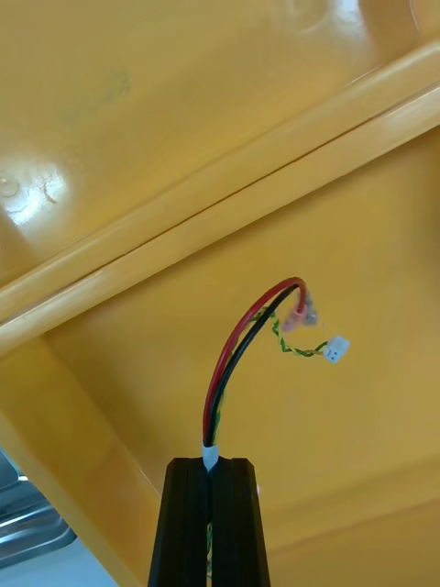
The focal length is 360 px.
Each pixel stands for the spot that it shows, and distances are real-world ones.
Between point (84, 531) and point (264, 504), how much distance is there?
5.72 inches

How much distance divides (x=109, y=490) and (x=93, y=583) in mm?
168

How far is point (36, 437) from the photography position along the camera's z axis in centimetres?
22.6

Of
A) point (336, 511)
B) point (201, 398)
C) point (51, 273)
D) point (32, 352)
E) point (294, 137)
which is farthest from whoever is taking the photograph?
point (336, 511)

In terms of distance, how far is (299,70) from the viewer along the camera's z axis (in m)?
0.204

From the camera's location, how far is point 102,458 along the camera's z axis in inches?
10.66

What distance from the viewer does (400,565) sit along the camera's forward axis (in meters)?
0.276

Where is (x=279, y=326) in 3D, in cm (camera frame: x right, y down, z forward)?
(4.6, 2.3, 25.1)

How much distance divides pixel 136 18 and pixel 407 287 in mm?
231

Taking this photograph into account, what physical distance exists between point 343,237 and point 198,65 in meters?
0.134

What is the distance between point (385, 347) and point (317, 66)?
0.183 meters

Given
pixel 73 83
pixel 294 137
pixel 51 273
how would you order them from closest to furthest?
1. pixel 294 137
2. pixel 51 273
3. pixel 73 83

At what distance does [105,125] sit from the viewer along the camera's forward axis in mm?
220

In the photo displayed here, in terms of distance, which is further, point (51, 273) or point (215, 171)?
point (51, 273)

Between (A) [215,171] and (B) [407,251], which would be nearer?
(A) [215,171]

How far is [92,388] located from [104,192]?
14.8 centimetres

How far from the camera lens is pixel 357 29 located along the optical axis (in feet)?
0.643

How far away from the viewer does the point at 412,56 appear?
0.475 ft

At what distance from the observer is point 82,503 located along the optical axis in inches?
9.28

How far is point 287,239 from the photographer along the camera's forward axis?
0.234m

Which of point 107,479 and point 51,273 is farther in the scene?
point 107,479

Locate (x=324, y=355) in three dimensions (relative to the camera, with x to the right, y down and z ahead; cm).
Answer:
(7.9, 4.4, 25.6)

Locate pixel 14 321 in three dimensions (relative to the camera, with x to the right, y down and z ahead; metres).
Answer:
(-0.107, 0.015, 0.194)
